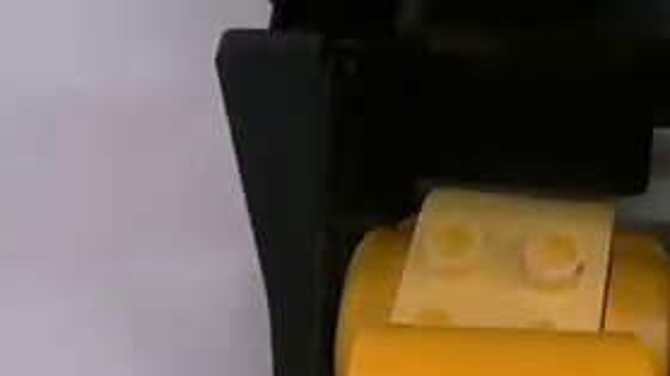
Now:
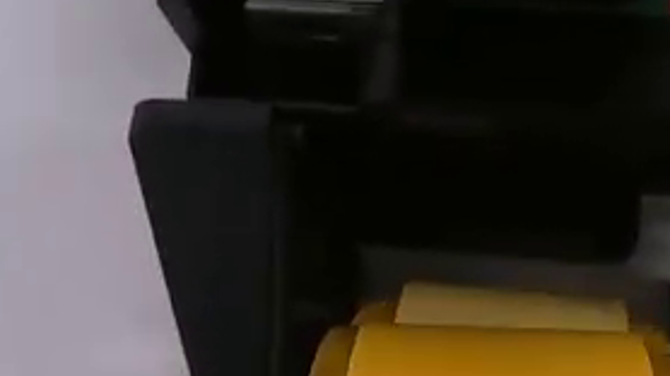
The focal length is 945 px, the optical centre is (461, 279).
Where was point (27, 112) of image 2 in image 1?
[115, 106]
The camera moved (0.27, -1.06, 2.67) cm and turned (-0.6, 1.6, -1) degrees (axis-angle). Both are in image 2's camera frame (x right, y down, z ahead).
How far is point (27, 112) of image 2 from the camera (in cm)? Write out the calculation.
In image 1: (115, 106)
Lens distortion: small
Without the rotation = (115, 106) rotated by (0.6, -1.6, 1) degrees = (87, 88)
Shift in x = 87 - 27 = 60 px
Pixels from centre = 87 - 461 = -374 px
Depth = (focal length * move right - pixels from centre * move ahead) / shift = (945 * 0.27 - (-374) * 2.67) / 60 = (255.15 - (-998.58)) / 60 = 1253.73 / 60 = 20.9 cm
